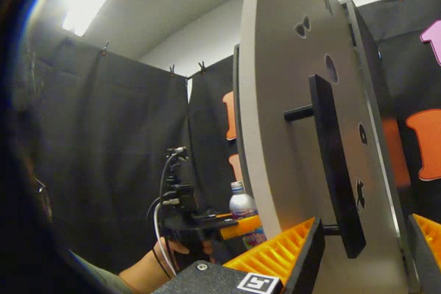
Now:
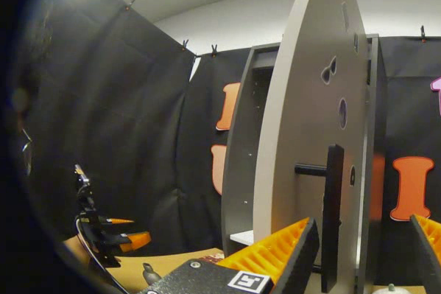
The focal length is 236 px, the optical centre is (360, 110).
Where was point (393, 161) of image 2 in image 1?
[405, 120]
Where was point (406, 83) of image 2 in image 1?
[396, 42]
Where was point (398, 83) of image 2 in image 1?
[388, 44]
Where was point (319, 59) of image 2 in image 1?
[288, 13]
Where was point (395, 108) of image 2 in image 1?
[393, 69]
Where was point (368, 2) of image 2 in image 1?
out of view
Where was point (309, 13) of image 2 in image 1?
out of view
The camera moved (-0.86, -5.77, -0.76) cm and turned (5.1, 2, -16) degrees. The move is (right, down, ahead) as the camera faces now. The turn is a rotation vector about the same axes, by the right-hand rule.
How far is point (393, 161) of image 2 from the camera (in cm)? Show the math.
In image 1: (405, 120)
Lens distortion: too large to triangulate
Depth ≈ 91.9 cm
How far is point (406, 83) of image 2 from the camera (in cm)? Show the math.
In image 1: (396, 42)
Lens distortion: too large to triangulate
Depth ≈ 101.9 cm
